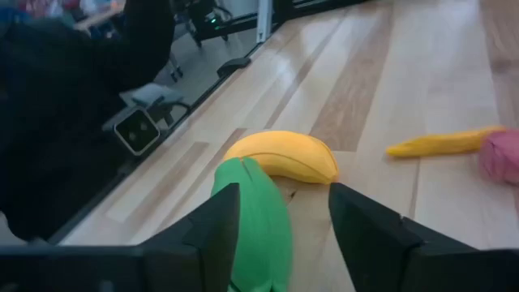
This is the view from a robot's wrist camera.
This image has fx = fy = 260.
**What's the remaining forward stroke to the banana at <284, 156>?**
7.6 cm or so.

